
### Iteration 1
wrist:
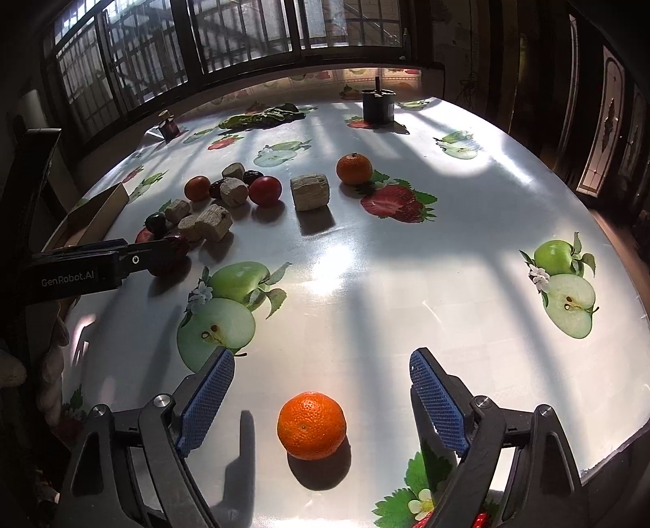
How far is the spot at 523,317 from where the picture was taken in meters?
Roughly 0.122m.
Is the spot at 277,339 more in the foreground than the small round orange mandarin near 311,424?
No.
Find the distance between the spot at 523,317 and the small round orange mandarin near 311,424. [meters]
Roughly 0.143m.
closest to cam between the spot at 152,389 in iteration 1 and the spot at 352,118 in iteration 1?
The spot at 152,389 in iteration 1.

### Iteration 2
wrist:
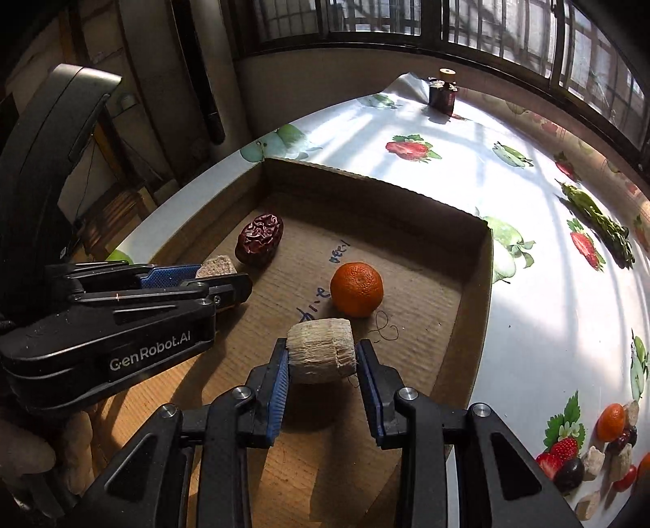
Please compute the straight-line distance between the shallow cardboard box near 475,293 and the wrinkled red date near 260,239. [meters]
Roughly 0.141m.
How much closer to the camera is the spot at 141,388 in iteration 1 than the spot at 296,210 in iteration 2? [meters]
0.079m.
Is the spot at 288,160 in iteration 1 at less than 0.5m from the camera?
Yes.
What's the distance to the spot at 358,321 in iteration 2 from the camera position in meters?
Roughly 0.145m.
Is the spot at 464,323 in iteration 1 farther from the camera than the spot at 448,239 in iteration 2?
No.
